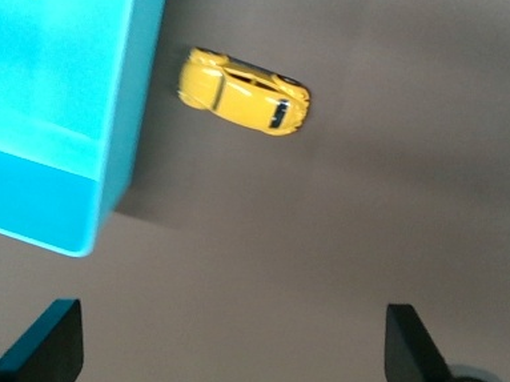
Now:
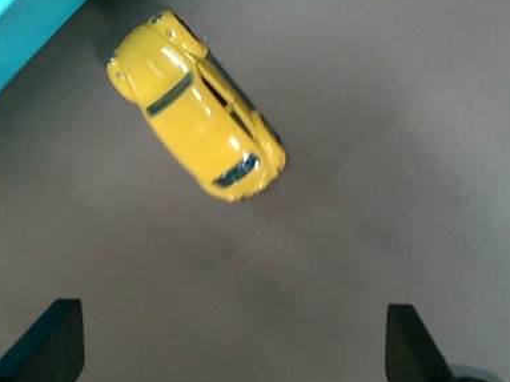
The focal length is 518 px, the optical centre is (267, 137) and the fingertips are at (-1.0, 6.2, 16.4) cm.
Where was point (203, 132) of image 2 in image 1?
[248, 103]
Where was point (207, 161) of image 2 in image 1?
[259, 118]
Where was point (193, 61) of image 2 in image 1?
[220, 68]
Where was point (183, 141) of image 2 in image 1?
[241, 115]
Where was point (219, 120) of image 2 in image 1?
[253, 92]
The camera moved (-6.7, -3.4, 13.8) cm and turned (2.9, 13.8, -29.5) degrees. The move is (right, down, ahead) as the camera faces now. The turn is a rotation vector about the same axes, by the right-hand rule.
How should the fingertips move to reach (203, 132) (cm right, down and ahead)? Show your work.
Match in image 1: (248, 103)
Lens distortion: small
With the camera's turn undone = (248, 103) rotated by (-2.9, -13.8, 29.5) degrees = (139, 90)
Shift in x = 139 − 203 = -64 px
Pixels from centre = 139 − 267 = -128 px
Depth = (focal length × move right − pixels from centre × move ahead) ÷ shift = (518 × (-6.7) − (-128) × 13.8) ÷ (-64) = (-3470.6 − (-1766.4)) ÷ (-64) = -1704.2 ÷ (-64) = 26.6 cm
Right of the camera = (x − centre x) × depth ÷ focal length = (203 − 267) × 26.6 ÷ 518 = -3.3 cm
Down from the camera = (y − centre y) × depth ÷ focal length = (132 − 137) × 26.6 ÷ 518 = -0.3 cm
Offset = (right, down, depth) − fingertips = (-3.3, -0.3, 26.6) − (-1.0, 6.2, 16.4) = (-2.3, -6.5, 10.2) cm
Between the fingers? no
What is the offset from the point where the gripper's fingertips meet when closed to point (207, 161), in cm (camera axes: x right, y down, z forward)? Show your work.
Match in image 1: (259, 118)
Lens distortion: small
With the camera's turn undone = (259, 118) rotated by (-2.9, -13.8, 29.5) degrees = (141, 109)
Shift in x = 141 − 207 = -66 px
Pixels from centre = 141 − 267 = -126 px
Depth = (focal length × move right − pixels from centre × move ahead) ÷ shift = (518 × (-6.7) − (-126) × 13.8) ÷ (-66) = (-3470.6 − (-1738.8)) ÷ (-66) = -1731.8 ÷ (-66) = 26.2 cm
Right of the camera = (x − centre x) × depth ÷ focal length = (207 − 267) × 26.2 ÷ 518 = -3.0 cm
Down from the camera = (y − centre y) × depth ÷ focal length = (161 − 137) × 26.2 ÷ 518 = 1.2 cm
Offset = (right, down, depth) − fingertips = (-3.0, 1.2, 26.2) − (-1.0, 6.2, 16.4) = (-2.0, -5.0, 9.8) cm
Between the fingers? no
